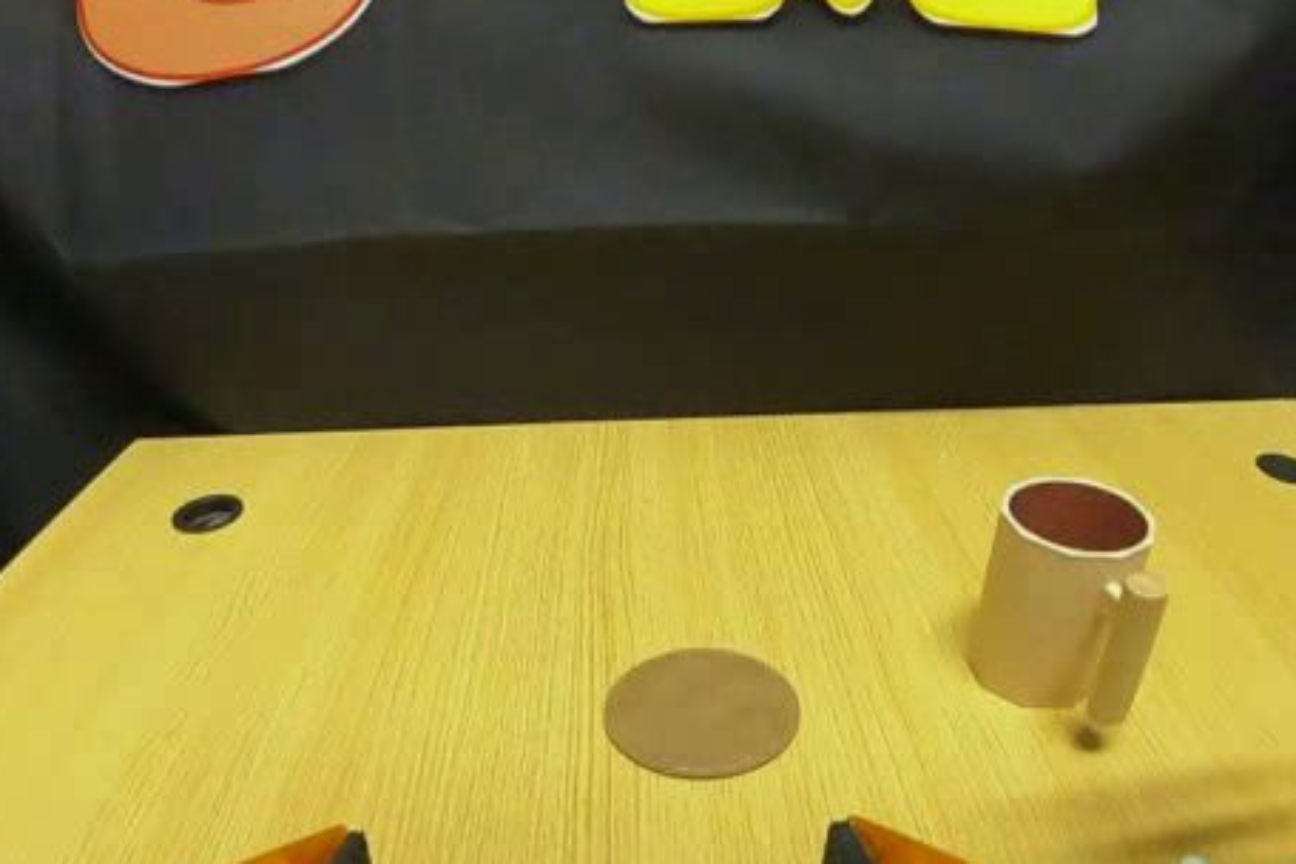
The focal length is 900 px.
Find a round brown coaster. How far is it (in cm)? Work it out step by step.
Pixel: (700, 703)
Edge pixels: (603, 713), (797, 713)
Size in the image = 797 - 603 = 194 px
Physical size ~ 8.4 cm
Distance from the camera = focal length * physical size / size in the image = 900 * 8.4 / 194 = 39.0 cm
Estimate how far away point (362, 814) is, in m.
0.325
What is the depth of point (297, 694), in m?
0.393
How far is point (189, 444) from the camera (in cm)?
66.1
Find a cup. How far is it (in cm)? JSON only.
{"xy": [1067, 618], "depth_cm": 34.1}
